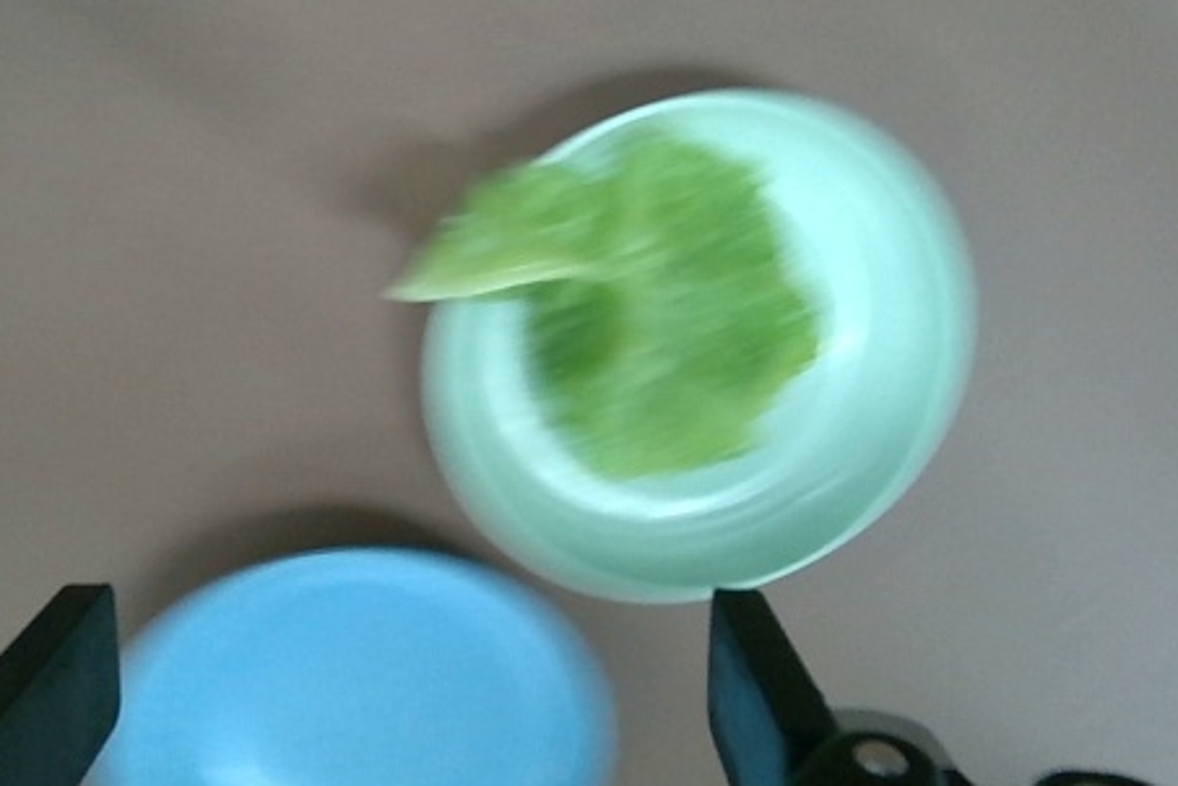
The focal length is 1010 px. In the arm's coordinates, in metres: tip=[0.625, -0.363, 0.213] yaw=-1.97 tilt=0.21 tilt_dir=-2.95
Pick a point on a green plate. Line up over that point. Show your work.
Green plate: at (869, 227)
Where the gripper would land: (379, 280)
Offset right in the picture ~ 0.184 m
Offset up in the picture ~ 0.016 m
Picture right, in the arm's axes = (cos(yaw), sin(yaw)) = (cos(-1.97), sin(-1.97)) = (-0.389, -0.921)
Picture up, in the arm's axes = (-sin(yaw), cos(yaw)) = (0.921, -0.389)
Move = offset right * picture right + offset up * picture up = 0.184 * (-0.389, -0.921) + 0.016 * (0.921, -0.389) = (-0.057, -0.176) m
Goal = tip + move = (0.625, -0.363) + (-0.057, -0.176) = (0.568, -0.539) m
Distance to move = sqrt((-0.057)**2 + (-0.176)**2) = 0.185 m
Lined up before moving (within 0.02 m)? 0.185 >= 0.02, so no
